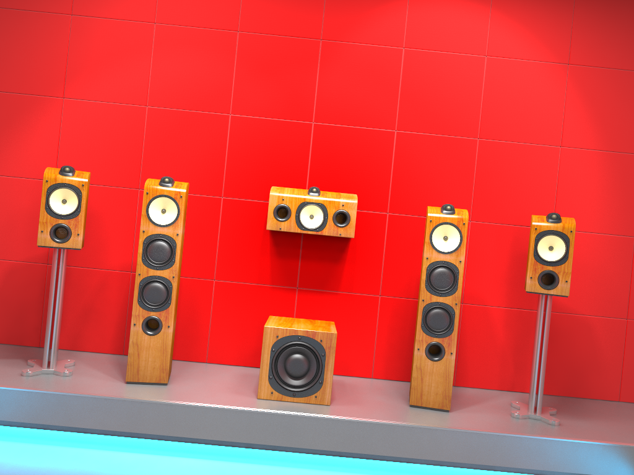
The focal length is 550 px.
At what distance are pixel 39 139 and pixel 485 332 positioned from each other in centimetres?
291

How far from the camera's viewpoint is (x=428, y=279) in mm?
2785

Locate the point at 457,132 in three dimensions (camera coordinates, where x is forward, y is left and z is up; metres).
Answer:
(3.30, -0.84, 0.63)

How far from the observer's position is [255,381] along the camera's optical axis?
2987 millimetres

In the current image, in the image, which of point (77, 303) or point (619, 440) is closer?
point (619, 440)

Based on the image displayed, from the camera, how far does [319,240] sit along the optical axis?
3.30 meters

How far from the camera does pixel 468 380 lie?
10.8ft

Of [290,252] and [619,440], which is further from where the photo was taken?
[290,252]

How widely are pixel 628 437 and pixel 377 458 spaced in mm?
1203

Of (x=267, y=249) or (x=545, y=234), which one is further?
(x=267, y=249)

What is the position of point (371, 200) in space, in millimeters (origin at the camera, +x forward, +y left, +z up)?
(3299, -325, 221)

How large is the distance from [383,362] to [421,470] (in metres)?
0.77

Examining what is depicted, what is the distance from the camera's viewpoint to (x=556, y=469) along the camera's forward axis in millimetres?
2518

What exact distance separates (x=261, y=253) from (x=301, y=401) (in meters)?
0.97

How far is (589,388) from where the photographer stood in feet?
10.9

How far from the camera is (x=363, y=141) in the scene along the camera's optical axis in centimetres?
330

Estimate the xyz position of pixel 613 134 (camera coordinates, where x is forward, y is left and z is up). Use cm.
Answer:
(331, -179, 62)

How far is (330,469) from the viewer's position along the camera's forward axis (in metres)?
2.55

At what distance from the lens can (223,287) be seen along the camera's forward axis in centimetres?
329

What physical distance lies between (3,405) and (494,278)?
267 cm

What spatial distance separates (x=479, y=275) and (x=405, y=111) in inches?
42.8
